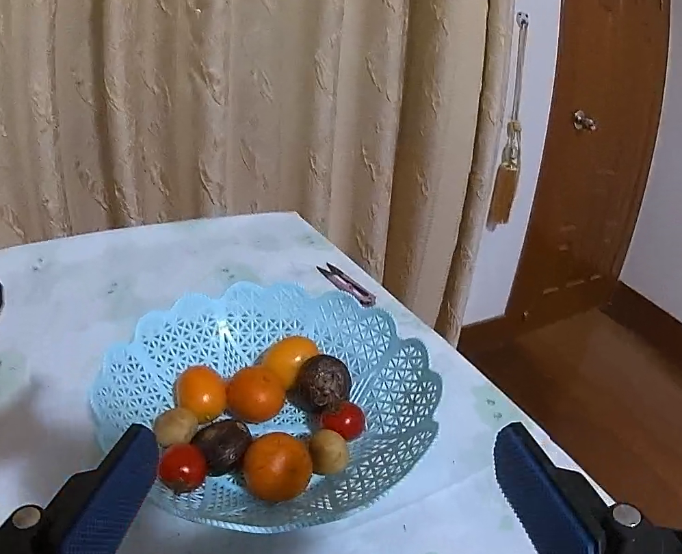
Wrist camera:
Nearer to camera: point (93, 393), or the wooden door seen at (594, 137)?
Point (93, 393).
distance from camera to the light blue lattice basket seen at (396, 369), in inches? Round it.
11 in.
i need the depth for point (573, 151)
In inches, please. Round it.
54 in.
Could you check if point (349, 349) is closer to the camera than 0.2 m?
No.
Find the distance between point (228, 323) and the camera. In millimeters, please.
322 mm.
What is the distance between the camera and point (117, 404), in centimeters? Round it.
22 cm.
